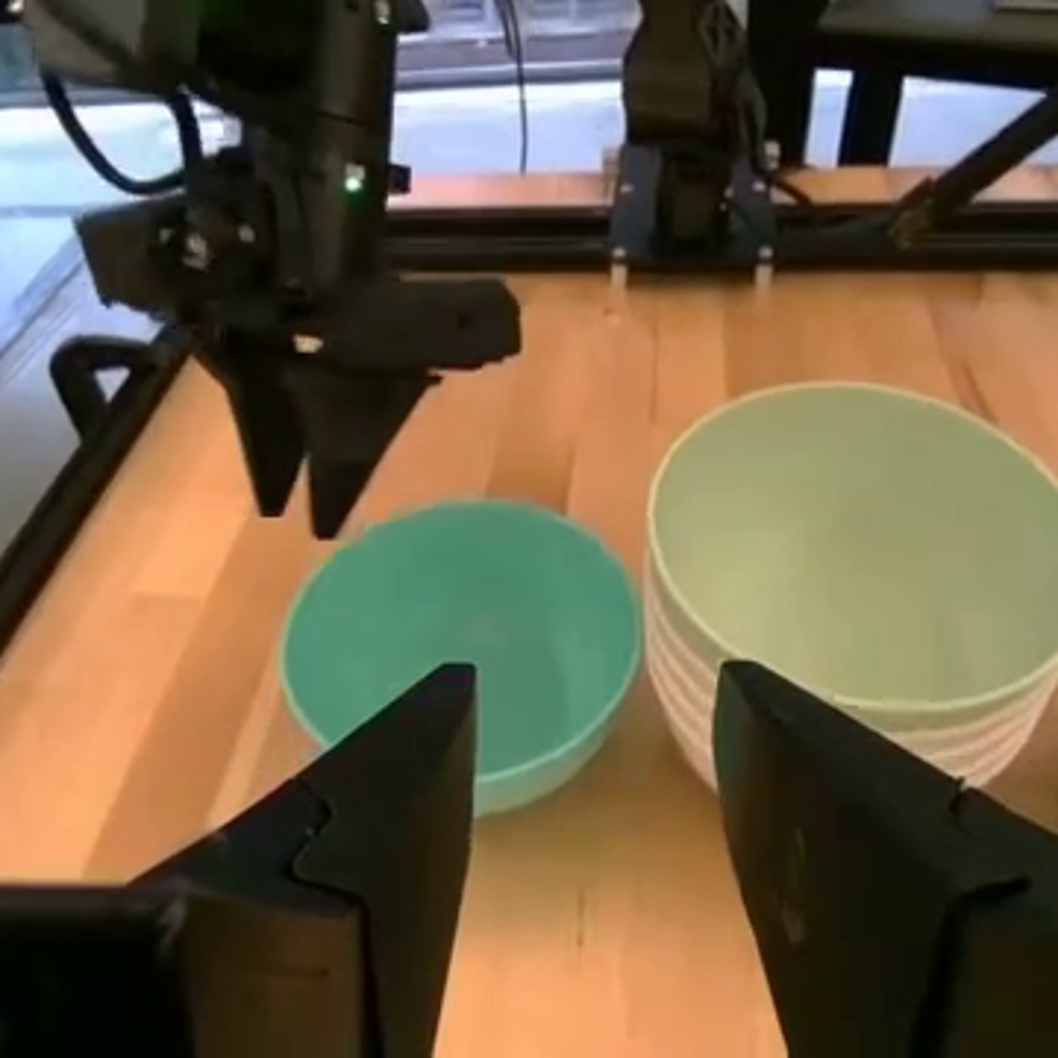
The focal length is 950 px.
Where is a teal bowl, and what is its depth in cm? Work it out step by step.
Position in the image: (459, 639)
Opposite edges: (309, 576), (618, 707)
Span in the image = sqrt((618 - 309)**2 + (707 - 576)**2) = 336 px
Real span ~ 14.1 cm
Depth = focal length * real span / span in the image = 950 * 14.1 / 336 = 39.9 cm
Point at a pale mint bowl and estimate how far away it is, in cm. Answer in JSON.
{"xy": [877, 559], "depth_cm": 40.6}
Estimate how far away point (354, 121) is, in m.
0.327
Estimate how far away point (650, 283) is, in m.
0.718
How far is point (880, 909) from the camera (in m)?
0.068
